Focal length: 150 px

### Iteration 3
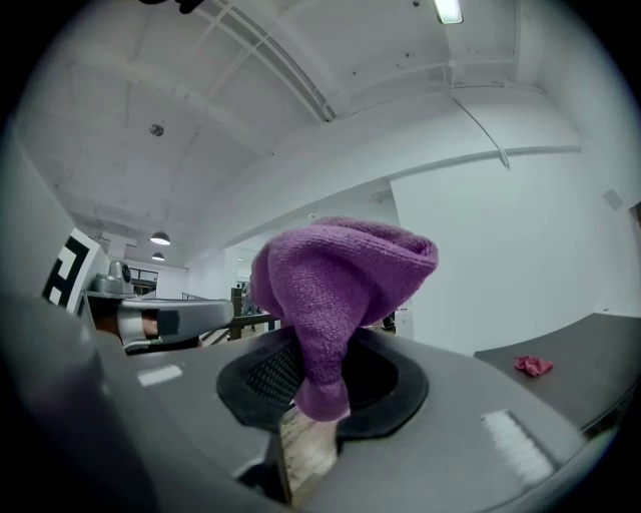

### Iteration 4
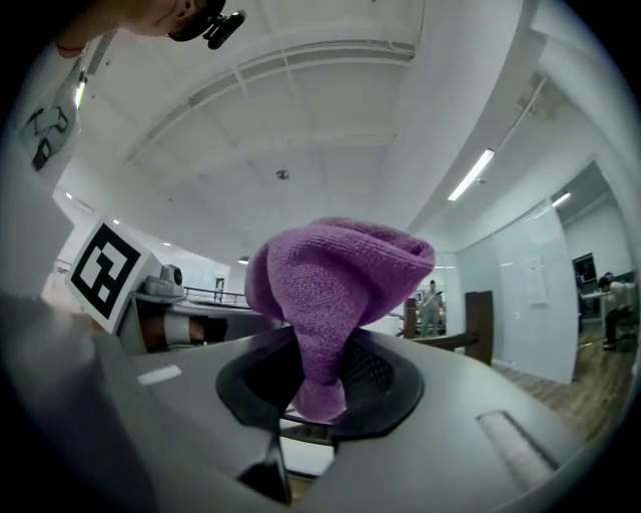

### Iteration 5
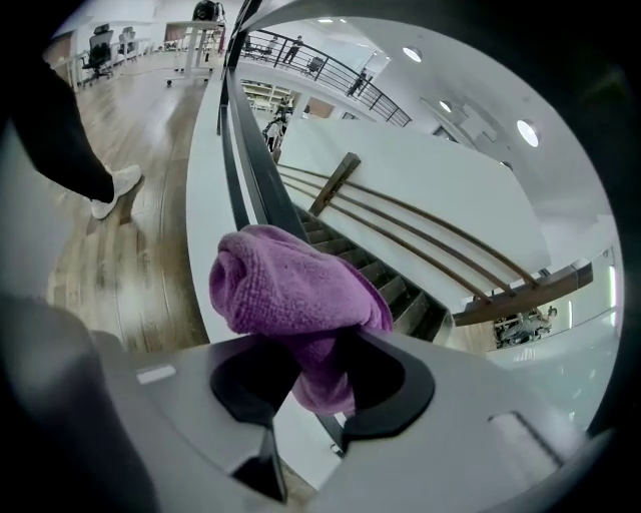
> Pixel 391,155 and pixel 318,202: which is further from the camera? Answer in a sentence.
Pixel 318,202, it's more distant.
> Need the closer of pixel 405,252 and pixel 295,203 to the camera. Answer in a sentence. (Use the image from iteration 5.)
The closer one is pixel 405,252.
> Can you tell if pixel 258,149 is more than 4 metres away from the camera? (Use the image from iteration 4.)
Nope.
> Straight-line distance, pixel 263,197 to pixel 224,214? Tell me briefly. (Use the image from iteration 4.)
~1.86 metres
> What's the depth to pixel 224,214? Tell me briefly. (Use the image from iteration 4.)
4.36 metres.
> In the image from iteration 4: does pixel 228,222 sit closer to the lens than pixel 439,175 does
Nope.
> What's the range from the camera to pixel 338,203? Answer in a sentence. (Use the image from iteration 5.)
I'd estimate 1.94 metres.
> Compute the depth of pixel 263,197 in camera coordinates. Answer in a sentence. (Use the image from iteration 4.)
Pixel 263,197 sits about 3.64 metres away.
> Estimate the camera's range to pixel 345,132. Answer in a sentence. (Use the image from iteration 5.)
I'd estimate 1.61 metres.
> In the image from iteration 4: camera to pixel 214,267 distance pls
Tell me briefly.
5.96 metres, roughly.
